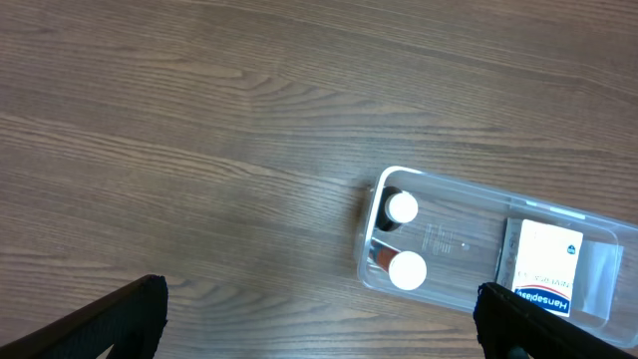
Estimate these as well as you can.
What's the camera's distance to pixel [618, 311] (millimetres)? Answer: About 449 mm.
In three-dimensional space, how far apart are pixel [137, 77] and pixel [33, 27] (millimetres)? Answer: About 150 mm.
What's the distance from my viewpoint to pixel [592, 173] (millimetres)? Answer: About 466 mm.
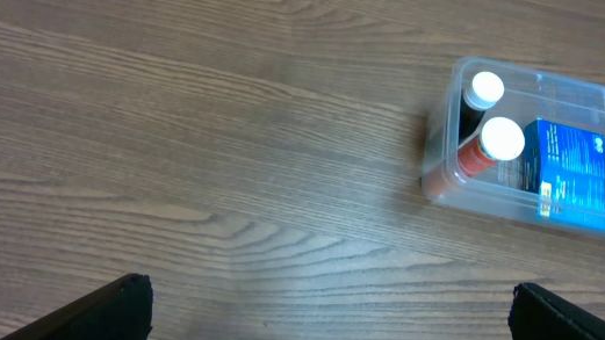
What's the camera's distance to pixel [444, 276] (millimetres)? Answer: About 379 mm.
In three-dimensional space, how far apart are pixel [51, 79] and pixel [503, 294] (millimetres)? Answer: About 528 mm.
What's the distance from my viewpoint to pixel [51, 79] (millimetres)? Answer: About 418 mm.
